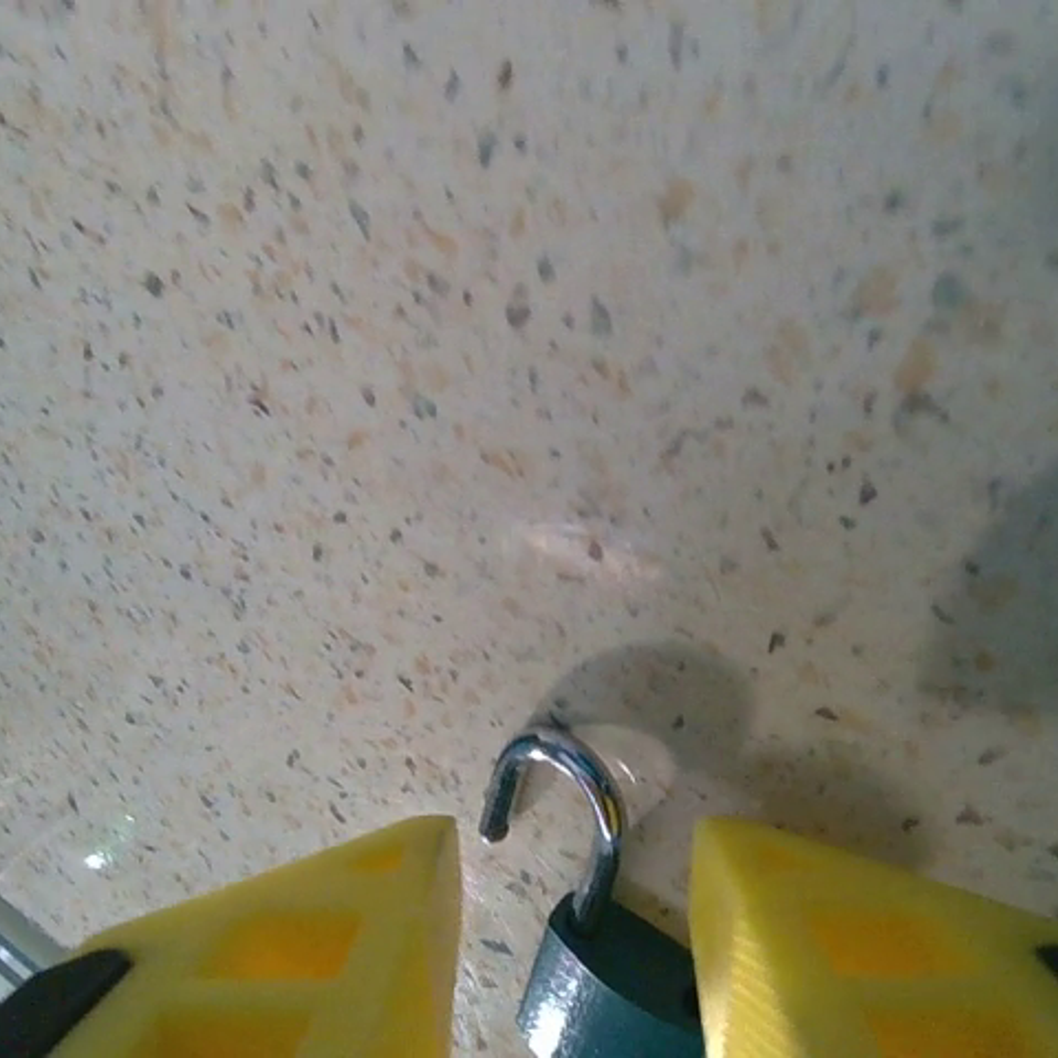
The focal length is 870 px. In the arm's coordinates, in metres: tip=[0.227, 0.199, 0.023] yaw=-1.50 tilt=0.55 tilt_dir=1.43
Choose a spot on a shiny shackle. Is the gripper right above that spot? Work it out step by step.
Shiny shackle: at (583, 801)
Where the gripper would land: (641, 781)
Offset right in the image ≈ -0.008 m
Offset up in the image ≈ -0.006 m
Image right, in the arm's axes = (cos(yaw), sin(yaw)) = (cos(-1.50), sin(-1.50)) = (0.071, -0.997)
Image up, in the arm's axes = (-sin(yaw), cos(yaw)) = (0.997, 0.071)
Move = offset right × image right + offset up × image up = -0.008 × (0.071, -0.997) + (-0.006) × (0.997, 0.071) = (-0.007, 0.008) m
New position = tip + move = (0.227, 0.199) + (-0.007, 0.008) = (0.220, 0.207) m
Distance to move = √((-0.007)² + 0.008²) = 0.011 m
Lined up (within 0.02 m)? 0.011 < 0.02, so yes
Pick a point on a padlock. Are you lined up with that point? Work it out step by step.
Padlock: at (609, 984)
Where the gripper would land: (641, 781)
Offset right in the image ≈ 0.000 m
Offset up in the image ≈ -0.026 m
Image right, in the arm's axes = (cos(yaw), sin(yaw)) = (cos(-1.50), sin(-1.50)) = (0.071, -0.997)
Image up, in the arm's axes = (-sin(yaw), cos(yaw)) = (0.997, 0.071)
Move = offset right × image right + offset up × image up = 0.000 × (0.071, -0.997) + (-0.026) × (0.997, 0.071) = (-0.026, -0.002) m
New position = tip + move = (0.227, 0.199) + (-0.026, -0.002) = (0.201, 0.197) m
Distance to move = √((-0.026)² + (-0.002)²) = 0.026 m
Lined up (within 0.02 m)? 0.026 ≥ 0.02, so no
